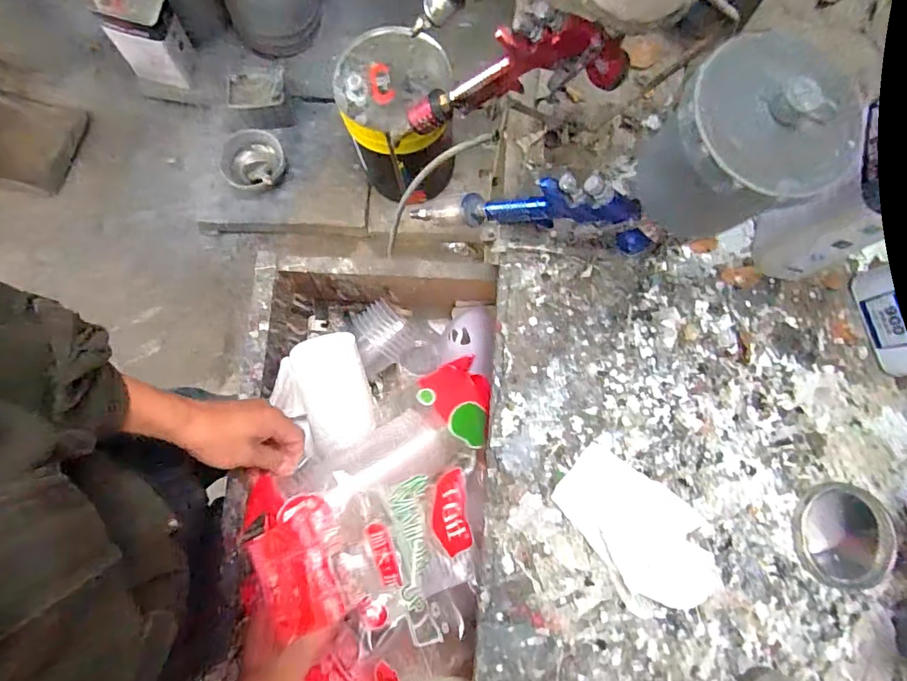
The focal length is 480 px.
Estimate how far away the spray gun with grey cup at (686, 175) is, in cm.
42.6
